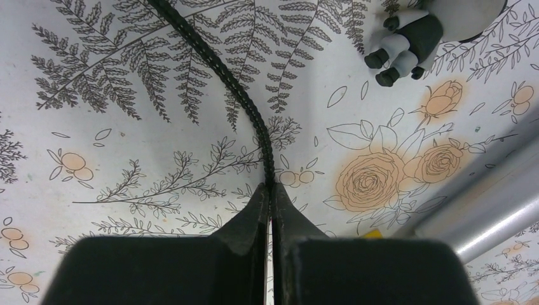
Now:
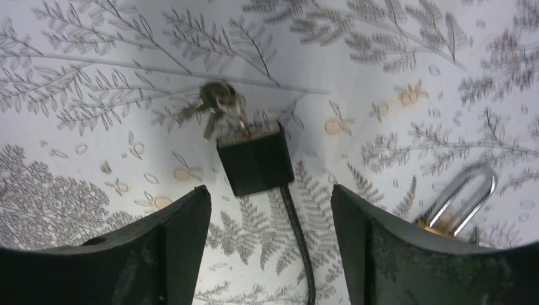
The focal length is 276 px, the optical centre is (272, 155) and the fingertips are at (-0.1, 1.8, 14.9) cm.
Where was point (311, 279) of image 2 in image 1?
[255, 112]
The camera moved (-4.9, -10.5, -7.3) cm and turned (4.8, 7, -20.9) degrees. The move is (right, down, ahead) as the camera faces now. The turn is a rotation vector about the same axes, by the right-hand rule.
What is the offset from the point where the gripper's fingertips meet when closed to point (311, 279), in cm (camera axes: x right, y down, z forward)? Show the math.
In image 1: (255, 112)
Lens distortion: small
Without the rotation = (255, 112) rotated by (-4.8, -7, 20.9) degrees = (234, 125)
Parallax in y = 125 − 279 = -154 px
Pixels from centre = 125 − 155 = -30 px
Depth = (focal length × move down − pixels from centre × move ahead) / parallax = (276 × (-10.5) − (-30) × (-7.3)) / (-154) = (-2898 − 219) / (-154) = -3117 / (-154) = 20.2 cm
Right of the camera = (x − centre x) × depth / focal length = (311 − 272) × 20.2 / 276 = 2.9 cm
Down from the camera = (y − centre y) × depth / focal length = (279 − 155) × 20.2 / 276 = 9.1 cm
From the fingertips = (right, down, depth) − fingertips = (2.9, 9.1, 20.2) − (-0.1, 1.8, 14.9) = (3.0, 7.3, 5.3) cm
Between the fingers? no
